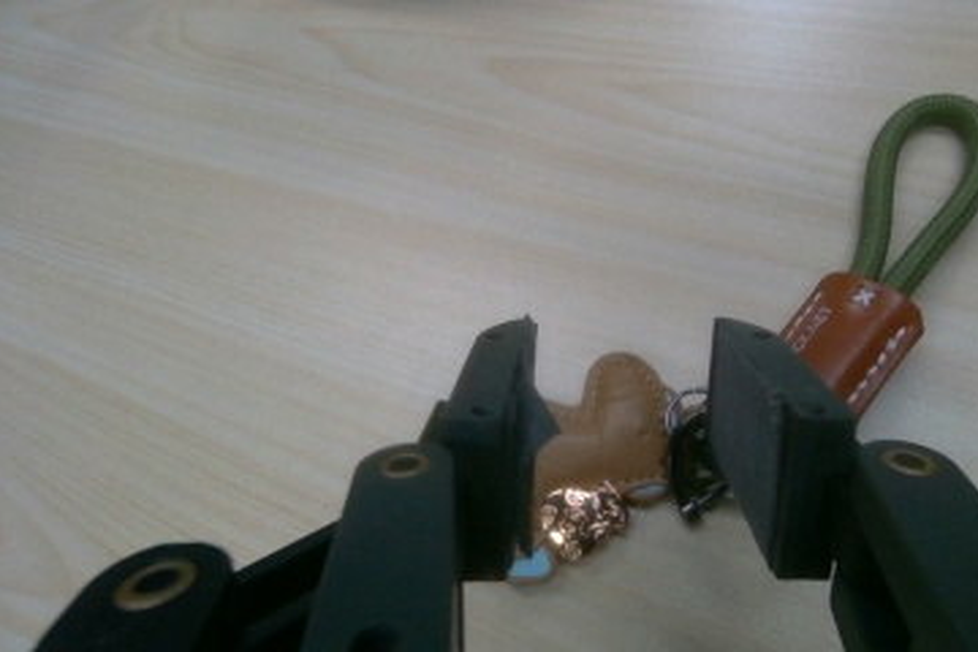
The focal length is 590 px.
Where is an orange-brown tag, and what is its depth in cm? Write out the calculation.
Pixel: (851, 332)
Edges: (809, 300), (895, 366)
Span in the image = √((895 - 809)² + (366 - 300)²) = 108 px
True span ≈ 2.3 cm
Depth = focal length · true span / span in the image = 590 · 2.3 / 108 = 12.6 cm
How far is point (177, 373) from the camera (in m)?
0.175
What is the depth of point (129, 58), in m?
0.250
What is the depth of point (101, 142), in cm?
23.0
